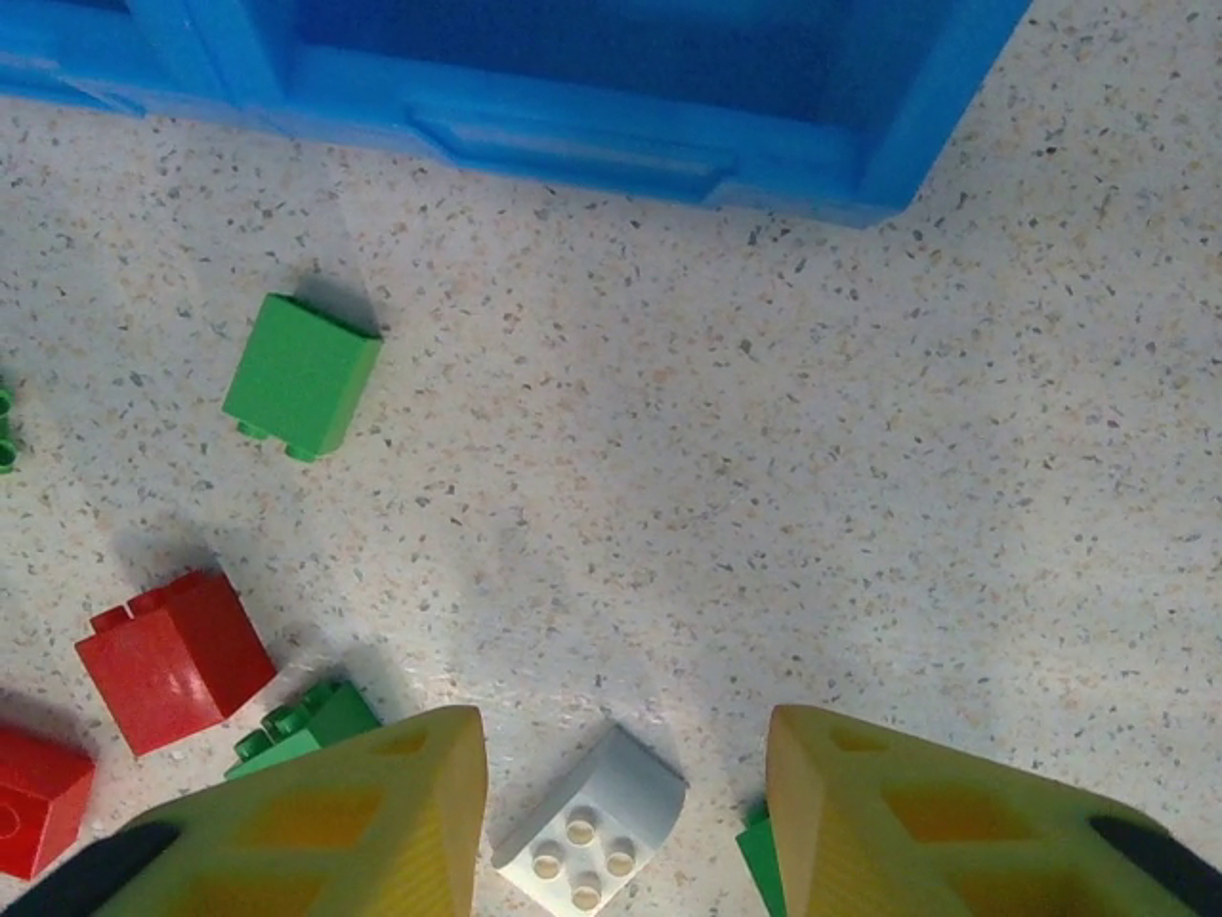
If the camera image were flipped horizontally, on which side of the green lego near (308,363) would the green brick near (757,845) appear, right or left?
left

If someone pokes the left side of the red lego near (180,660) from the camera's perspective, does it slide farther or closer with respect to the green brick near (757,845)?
closer

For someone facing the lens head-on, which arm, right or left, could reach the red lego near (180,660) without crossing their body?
right

